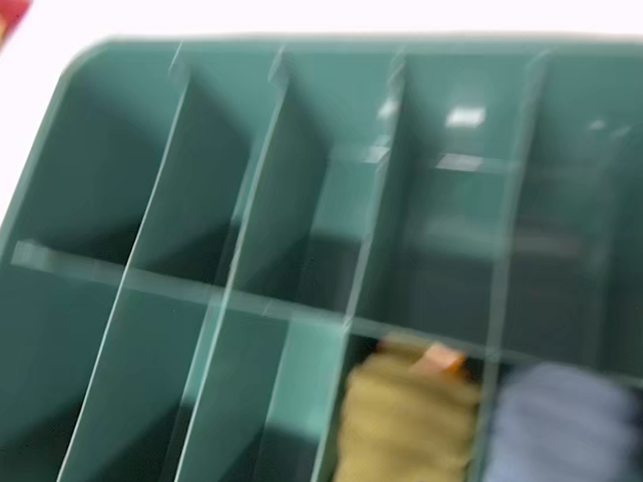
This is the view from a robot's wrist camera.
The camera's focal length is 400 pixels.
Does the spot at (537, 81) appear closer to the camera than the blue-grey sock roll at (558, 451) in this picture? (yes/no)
No
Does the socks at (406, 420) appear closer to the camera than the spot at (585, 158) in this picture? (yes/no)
Yes
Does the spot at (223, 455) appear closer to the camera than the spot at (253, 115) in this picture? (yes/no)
Yes
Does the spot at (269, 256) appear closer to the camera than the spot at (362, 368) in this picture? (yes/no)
No
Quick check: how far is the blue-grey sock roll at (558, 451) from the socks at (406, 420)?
5.2 centimetres
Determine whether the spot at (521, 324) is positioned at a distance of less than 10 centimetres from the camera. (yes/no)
No
